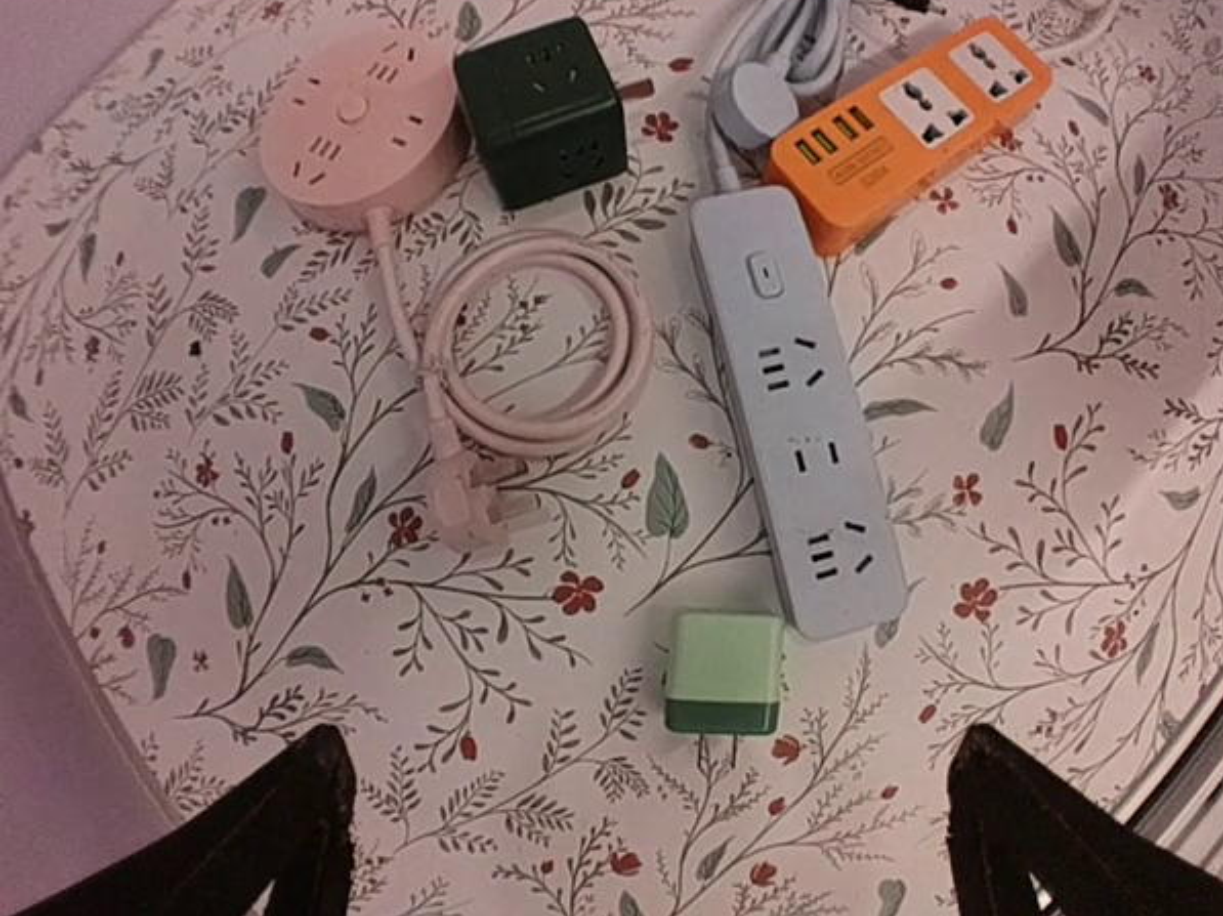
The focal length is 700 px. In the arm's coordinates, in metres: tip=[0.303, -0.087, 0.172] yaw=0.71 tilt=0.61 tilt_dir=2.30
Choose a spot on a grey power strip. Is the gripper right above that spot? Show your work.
Grey power strip: pixel (804, 437)
Where the gripper would land: (655, 634)
Offset right in the picture ≈ 0.053 m
Offset up in the picture ≈ 0.073 m
Picture right, in the arm's axes = (cos(yaw), sin(yaw)) = (cos(0.71), sin(0.71)) = (0.758, 0.652)
Picture up, in the arm's axes = (-sin(yaw), cos(yaw)) = (-0.652, 0.758)
Move = offset right × picture right + offset up × picture up = 0.053 × (0.758, 0.652) + 0.073 × (-0.652, 0.758) = (-0.007, 0.090) m
Target = tip + move = (0.303, -0.087) + (-0.007, 0.090) = (0.296, 0.003) m
Length of the move = √((-0.007)² + 0.090²) = 0.090 m
Lined up (within 0.02 m)? 0.090 ≥ 0.02, so no
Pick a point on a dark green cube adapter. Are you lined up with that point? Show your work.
Dark green cube adapter: pixel (539, 99)
Where the gripper would land: (655, 634)
Offset right in the picture ≈ -0.045 m
Offset up in the picture ≈ 0.197 m
Picture right, in the arm's axes = (cos(yaw), sin(yaw)) = (cos(0.71), sin(0.71)) = (0.758, 0.652)
Picture up, in the arm's axes = (-sin(yaw), cos(yaw)) = (-0.652, 0.758)
Move = offset right × picture right + offset up × picture up = -0.045 × (0.758, 0.652) + 0.197 × (-0.652, 0.758) = (-0.163, 0.120) m
Target = tip + move = (0.303, -0.087) + (-0.163, 0.120) = (0.140, 0.033) m
Length of the move = √((-0.163)² + 0.120²) = 0.202 m
Lined up (within 0.02 m)? 0.202 ≥ 0.02, so no
